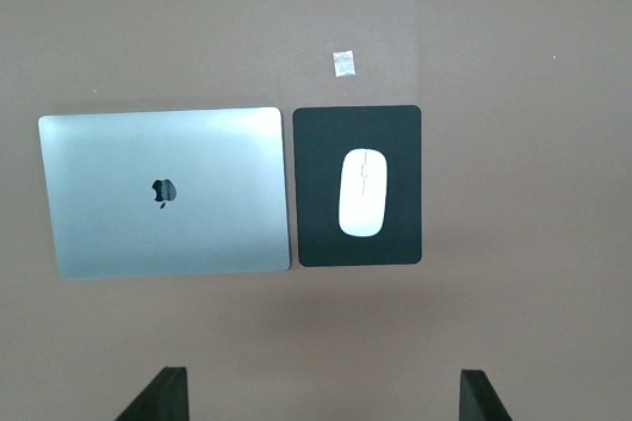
Measured from the fingertips in the gripper frame, the mouse lies 2 centimetres to the right, 4 centimetres up and 44 centimetres forward.
